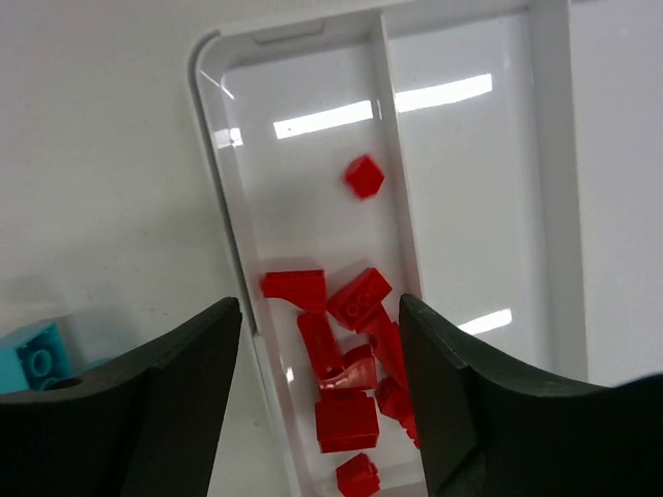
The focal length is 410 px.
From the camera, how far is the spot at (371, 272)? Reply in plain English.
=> 0.21 m from the camera.
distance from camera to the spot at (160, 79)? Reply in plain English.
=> It's about 0.20 m away.
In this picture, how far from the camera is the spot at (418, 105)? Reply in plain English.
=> I'd estimate 0.20 m.
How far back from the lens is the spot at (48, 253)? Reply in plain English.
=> The camera is 0.22 m from the spot at (48, 253).
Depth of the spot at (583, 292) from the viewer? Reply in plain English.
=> It's 0.22 m away.
